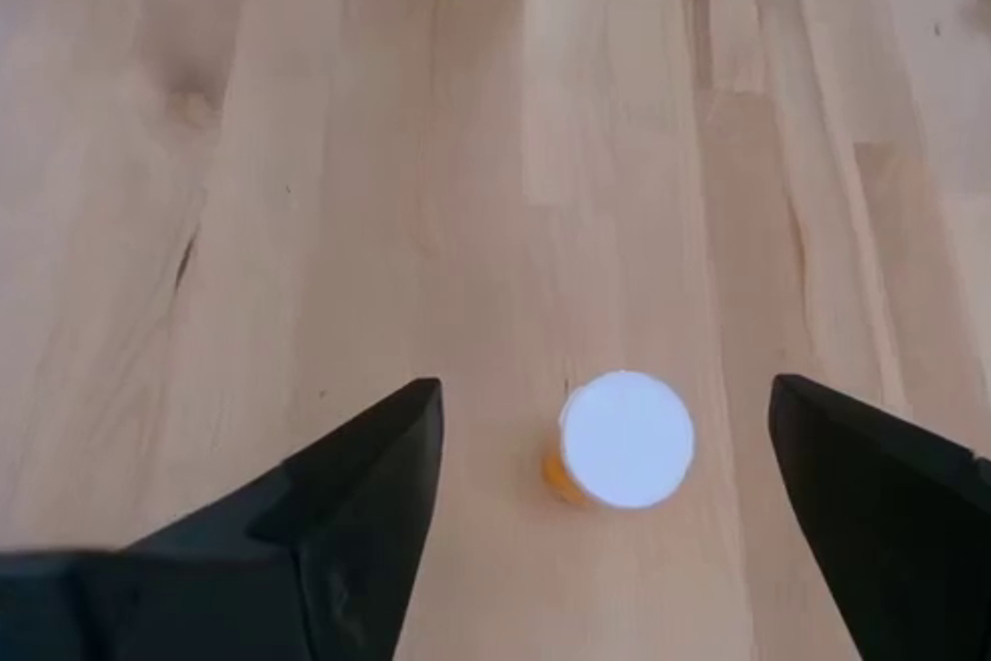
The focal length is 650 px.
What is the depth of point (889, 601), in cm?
8.2
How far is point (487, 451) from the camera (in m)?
0.272
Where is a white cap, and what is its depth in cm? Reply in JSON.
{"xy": [625, 417], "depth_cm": 21.8}
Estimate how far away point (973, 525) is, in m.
0.067
